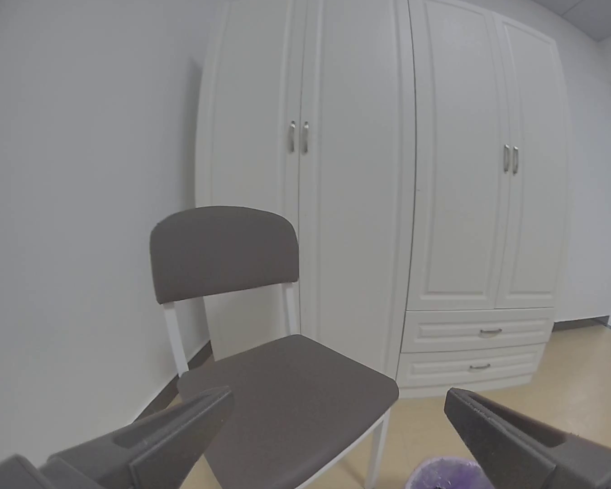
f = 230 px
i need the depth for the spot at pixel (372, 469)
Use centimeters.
43.5 centimeters
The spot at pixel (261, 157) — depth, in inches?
31.9 inches
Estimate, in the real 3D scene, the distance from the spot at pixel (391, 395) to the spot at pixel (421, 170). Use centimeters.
70.5 centimeters
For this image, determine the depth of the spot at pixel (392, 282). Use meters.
0.797 meters
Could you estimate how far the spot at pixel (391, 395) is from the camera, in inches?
15.3 inches
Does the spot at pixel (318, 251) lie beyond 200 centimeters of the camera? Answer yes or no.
no
